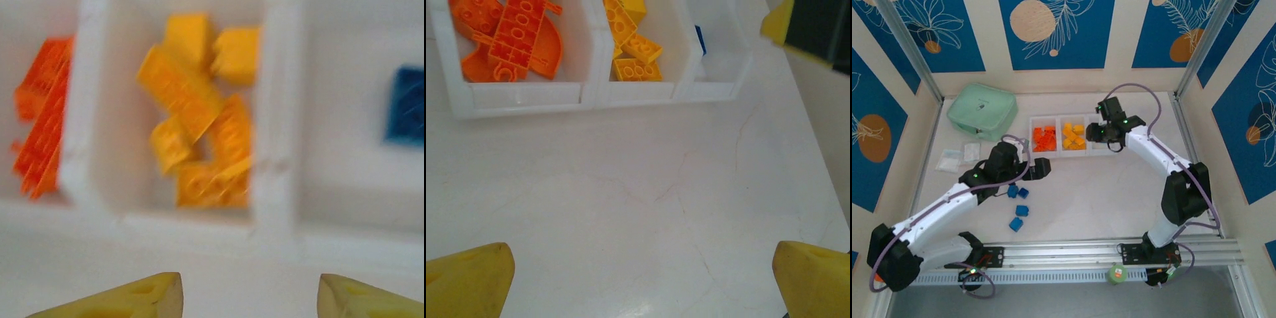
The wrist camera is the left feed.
> In which lateral direction, left or right, does the single blue lego at pixel <416, 107> sit relative to the gripper?
right
> fingertips to the single blue lego at pixel <416, 107>, forward component along the approach axis only? Measure in centimeters. A rough figure will do.
13
> image from the wrist: is it up or down to get on the single blue lego at pixel <416, 107>
up
